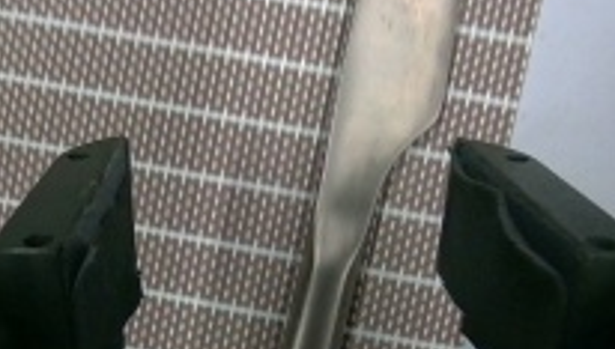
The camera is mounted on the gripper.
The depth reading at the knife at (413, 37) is 13.4 centimeters.
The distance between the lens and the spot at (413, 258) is 13.6 centimeters.
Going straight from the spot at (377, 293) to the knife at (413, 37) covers 5.3 centimeters.
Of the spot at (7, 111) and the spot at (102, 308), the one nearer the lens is the spot at (102, 308).
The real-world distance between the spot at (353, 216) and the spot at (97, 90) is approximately 5.9 centimeters.
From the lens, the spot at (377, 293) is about 13.6 centimeters away.
